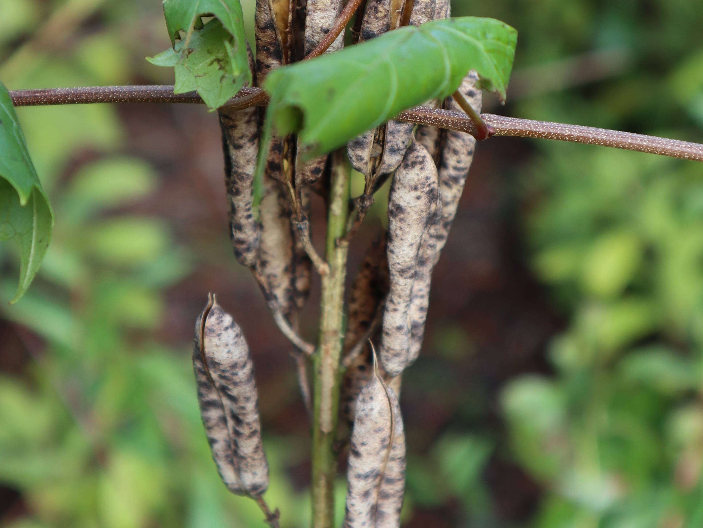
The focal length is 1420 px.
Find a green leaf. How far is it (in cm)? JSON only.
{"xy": [381, 80], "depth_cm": 18.9}
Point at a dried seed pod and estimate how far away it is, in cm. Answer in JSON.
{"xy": [446, 211], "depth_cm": 23.6}
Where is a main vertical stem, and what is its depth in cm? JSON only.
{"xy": [333, 333], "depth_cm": 23.4}
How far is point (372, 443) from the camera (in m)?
0.23
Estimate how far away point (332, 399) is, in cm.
23.9
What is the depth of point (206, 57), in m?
0.22
